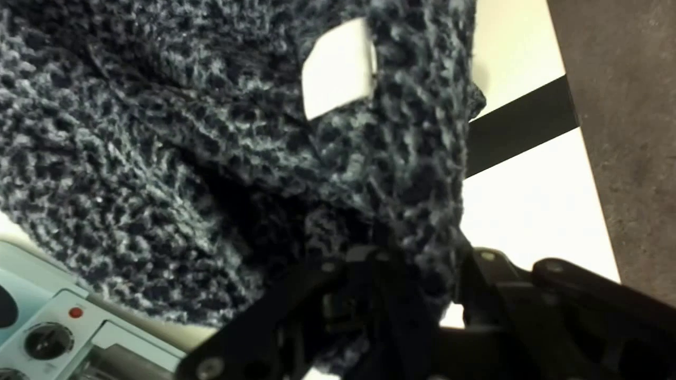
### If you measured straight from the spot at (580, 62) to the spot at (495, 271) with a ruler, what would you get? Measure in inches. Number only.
43.8

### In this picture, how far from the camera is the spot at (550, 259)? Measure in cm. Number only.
12.3

